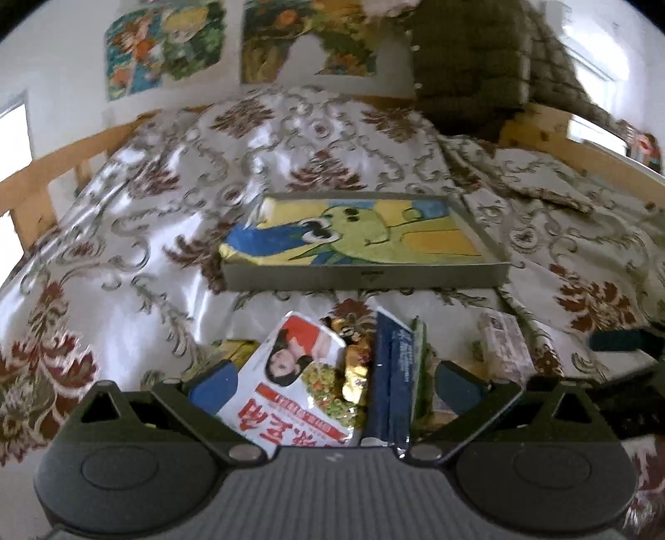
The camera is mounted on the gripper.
**Does point 551,117 sit beyond the 30 cm mark from the camera?**
yes

**Tell me the distance from the camera to the red-and-white packet at 291,382. Give it in cm.**
19.9

**I'm trying to tell which is farther from the camera, point 405,335 or point 266,410.**
point 405,335

**In terms of depth, which comes first from the camera: point 215,426 or point 173,115?**
point 215,426

**In terms of distance to the camera, which is greater: point 290,289 or point 491,221?**
point 491,221

**If I drew a straight line from the red-and-white packet at 291,382 to point 405,335, how long would it be in cm?**
13.0

**I'm wondering how far point 290,289 is from point 266,410. Give it in cm.**
18.5

